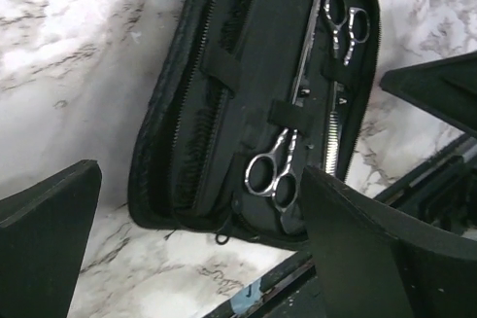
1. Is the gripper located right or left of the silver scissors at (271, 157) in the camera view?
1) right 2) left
2
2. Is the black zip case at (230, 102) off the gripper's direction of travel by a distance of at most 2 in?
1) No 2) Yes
2
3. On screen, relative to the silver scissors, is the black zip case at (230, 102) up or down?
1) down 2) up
2
